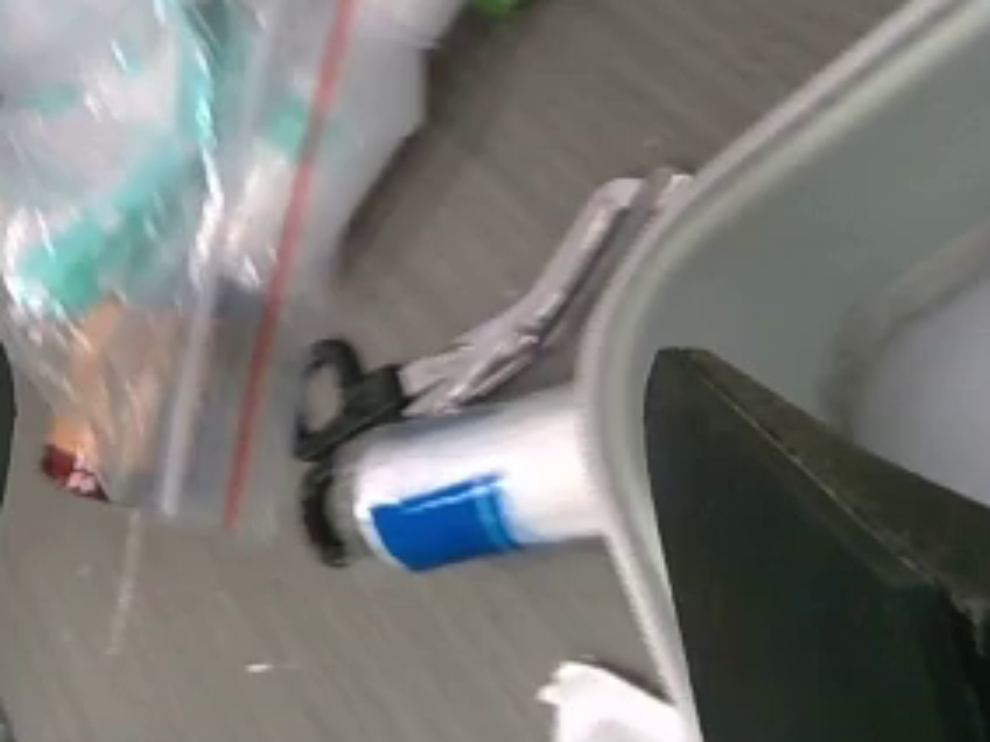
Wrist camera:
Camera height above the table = 10.6 inches.
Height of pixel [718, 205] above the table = 3.2 inches.
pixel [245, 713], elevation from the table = 0.0 inches.
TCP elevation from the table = 6.6 inches.
